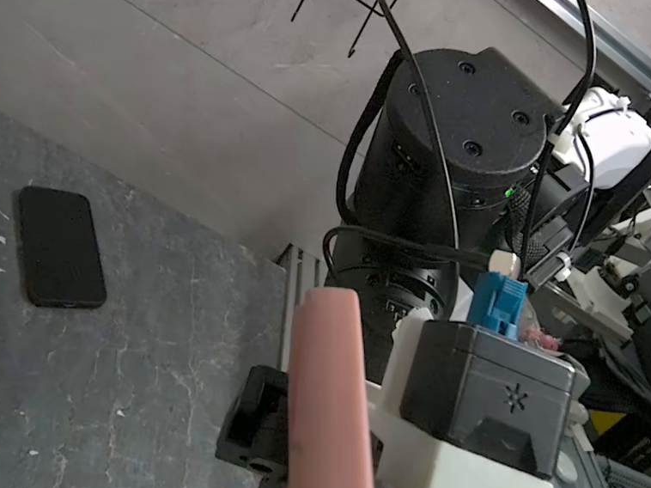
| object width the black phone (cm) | 8 |
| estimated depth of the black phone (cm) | 60 |
